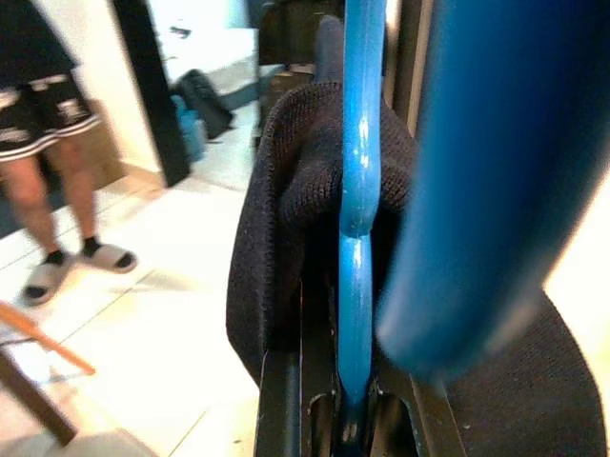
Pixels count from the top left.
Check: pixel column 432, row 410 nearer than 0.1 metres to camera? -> Yes.
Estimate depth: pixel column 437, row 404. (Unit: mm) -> 62
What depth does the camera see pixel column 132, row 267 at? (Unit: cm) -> 136.9
